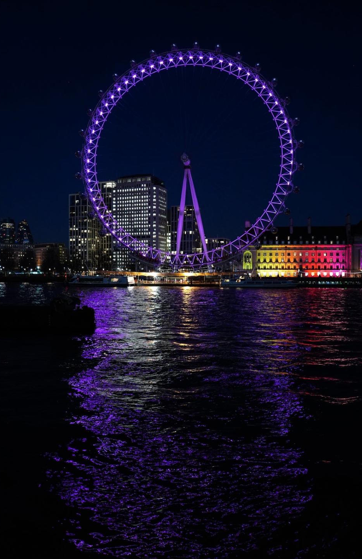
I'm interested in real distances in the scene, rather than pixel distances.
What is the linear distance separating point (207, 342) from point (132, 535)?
1551 centimetres

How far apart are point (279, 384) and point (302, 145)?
174ft

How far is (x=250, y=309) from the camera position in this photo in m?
43.5

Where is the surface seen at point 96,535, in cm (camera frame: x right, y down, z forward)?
(-91, 275, 524)

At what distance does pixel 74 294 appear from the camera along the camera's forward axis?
242 ft

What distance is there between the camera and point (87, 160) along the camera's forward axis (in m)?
62.8

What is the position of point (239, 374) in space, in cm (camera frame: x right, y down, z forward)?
(166, 270, 1376)

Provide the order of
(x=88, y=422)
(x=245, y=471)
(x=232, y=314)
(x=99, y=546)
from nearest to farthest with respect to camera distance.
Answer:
1. (x=99, y=546)
2. (x=245, y=471)
3. (x=88, y=422)
4. (x=232, y=314)

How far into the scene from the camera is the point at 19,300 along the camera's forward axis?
55.9 m

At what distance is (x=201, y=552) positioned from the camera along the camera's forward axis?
16.2 feet

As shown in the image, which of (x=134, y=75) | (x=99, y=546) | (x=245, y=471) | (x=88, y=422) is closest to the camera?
(x=99, y=546)

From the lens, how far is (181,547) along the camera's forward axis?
16.5 feet

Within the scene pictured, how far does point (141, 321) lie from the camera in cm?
3095

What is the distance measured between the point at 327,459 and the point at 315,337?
16.0m

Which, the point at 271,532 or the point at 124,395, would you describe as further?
the point at 124,395

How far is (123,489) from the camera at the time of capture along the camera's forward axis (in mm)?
6267

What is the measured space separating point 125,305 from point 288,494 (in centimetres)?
4385

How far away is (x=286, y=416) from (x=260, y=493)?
3.53m

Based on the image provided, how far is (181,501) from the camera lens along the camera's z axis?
235 inches

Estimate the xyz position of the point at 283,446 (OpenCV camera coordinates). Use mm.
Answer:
(1634, 2662, 7756)

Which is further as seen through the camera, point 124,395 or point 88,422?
point 124,395

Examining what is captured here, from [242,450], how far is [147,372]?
672 centimetres

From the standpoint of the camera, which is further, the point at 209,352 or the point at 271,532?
the point at 209,352
